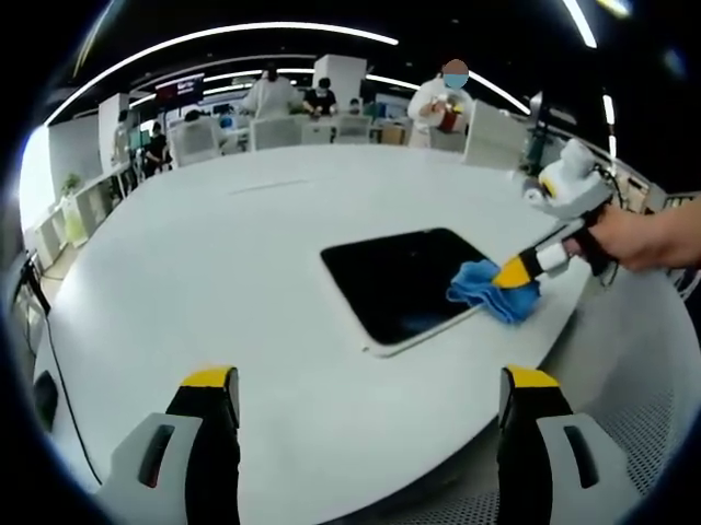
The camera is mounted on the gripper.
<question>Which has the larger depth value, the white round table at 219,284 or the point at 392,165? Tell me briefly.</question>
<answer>The point at 392,165 is the more distant one.</answer>
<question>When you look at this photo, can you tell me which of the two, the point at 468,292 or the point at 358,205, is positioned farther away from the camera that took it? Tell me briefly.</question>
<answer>The point at 358,205 is further away.</answer>
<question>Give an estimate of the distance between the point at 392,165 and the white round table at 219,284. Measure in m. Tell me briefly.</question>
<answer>Around 0.703 m, point to point.</answer>
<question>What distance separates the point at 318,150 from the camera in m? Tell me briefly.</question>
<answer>Approximately 0.907 m.</answer>
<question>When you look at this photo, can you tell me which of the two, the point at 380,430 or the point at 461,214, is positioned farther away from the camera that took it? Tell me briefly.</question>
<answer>The more distant is the point at 461,214.</answer>
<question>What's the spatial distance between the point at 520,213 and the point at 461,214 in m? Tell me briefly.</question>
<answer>Around 0.274 m.</answer>
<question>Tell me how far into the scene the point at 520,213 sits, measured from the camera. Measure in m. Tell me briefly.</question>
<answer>Maybe 0.557 m.</answer>
